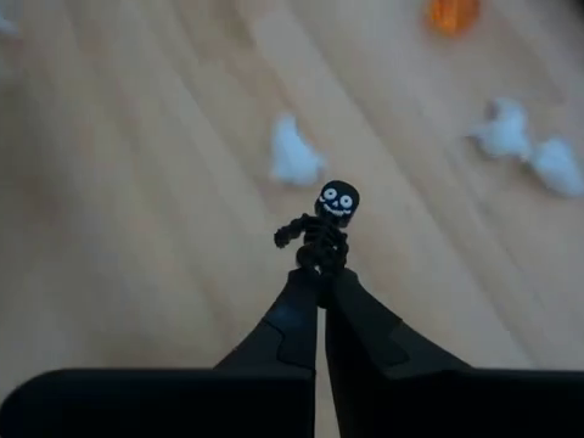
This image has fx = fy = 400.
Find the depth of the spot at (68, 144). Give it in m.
0.164
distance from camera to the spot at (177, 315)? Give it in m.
0.151
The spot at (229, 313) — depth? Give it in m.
0.153
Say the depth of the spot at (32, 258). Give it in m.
0.149
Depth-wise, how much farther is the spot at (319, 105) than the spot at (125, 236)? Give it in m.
0.027
